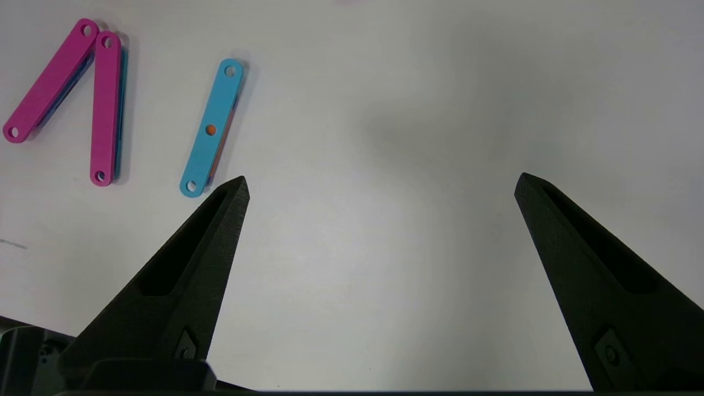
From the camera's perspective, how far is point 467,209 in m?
0.30

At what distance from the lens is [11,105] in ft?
1.04

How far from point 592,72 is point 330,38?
209mm

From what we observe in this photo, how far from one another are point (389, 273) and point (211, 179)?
0.17 m

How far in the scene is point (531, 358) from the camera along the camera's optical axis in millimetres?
304

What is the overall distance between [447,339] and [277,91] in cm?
25.7

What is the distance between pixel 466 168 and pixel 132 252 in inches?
12.06

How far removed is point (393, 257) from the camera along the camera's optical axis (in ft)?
1.00

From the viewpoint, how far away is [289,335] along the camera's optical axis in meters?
0.32

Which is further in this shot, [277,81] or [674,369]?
[277,81]

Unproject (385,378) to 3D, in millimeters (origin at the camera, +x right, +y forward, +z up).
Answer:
(27, 318, -156)

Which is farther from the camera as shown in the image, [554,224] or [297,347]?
[297,347]

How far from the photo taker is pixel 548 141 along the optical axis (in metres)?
0.29

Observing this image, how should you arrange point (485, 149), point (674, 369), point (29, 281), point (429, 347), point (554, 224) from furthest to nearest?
point (29, 281)
point (429, 347)
point (485, 149)
point (554, 224)
point (674, 369)

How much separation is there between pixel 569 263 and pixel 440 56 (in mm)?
233

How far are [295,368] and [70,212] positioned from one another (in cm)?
25.2

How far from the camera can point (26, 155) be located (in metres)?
0.32

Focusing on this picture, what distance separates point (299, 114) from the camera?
0.30 meters

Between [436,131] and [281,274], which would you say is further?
[281,274]

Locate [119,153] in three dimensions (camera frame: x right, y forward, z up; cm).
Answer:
(-21.0, 31.6, 4.4)

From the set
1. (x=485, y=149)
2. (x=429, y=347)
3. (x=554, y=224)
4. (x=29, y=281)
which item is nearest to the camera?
(x=554, y=224)

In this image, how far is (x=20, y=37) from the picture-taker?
0.31 metres

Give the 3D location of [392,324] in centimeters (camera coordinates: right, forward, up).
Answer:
(3.3, 31.2, -10.6)
